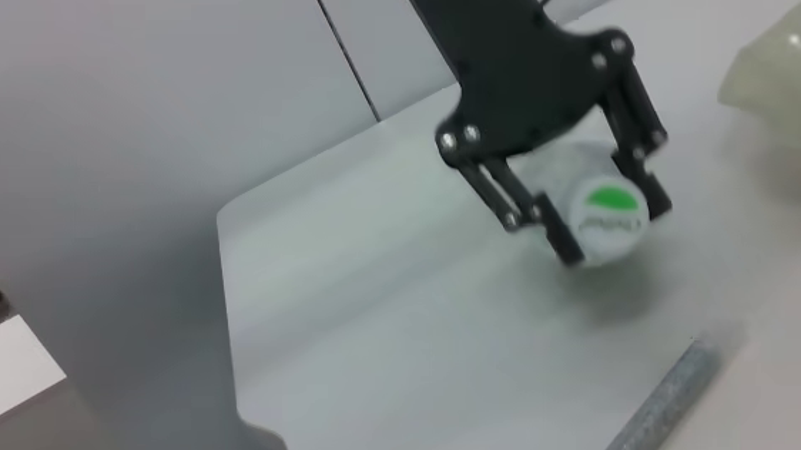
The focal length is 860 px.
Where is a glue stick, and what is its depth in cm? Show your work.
Position in the image: (609, 222)
Edge pixels: (561, 218), (621, 174)
Apparent size = √((621 - 561)² + (218 - 174)²) = 74 px
Real size ≈ 3.3 cm
Distance from the camera = focal length × real size / apparent size = 860 × 3.3 / 74 = 38.4 cm
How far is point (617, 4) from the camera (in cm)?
87.2
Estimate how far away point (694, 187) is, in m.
0.50
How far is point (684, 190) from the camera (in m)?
0.50
